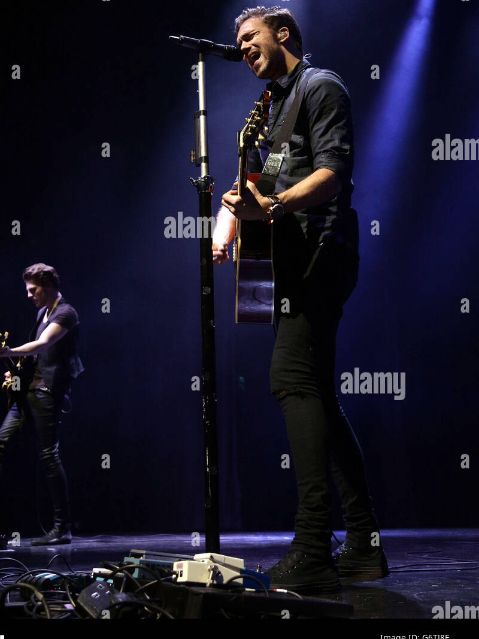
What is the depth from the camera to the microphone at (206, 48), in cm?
283.0
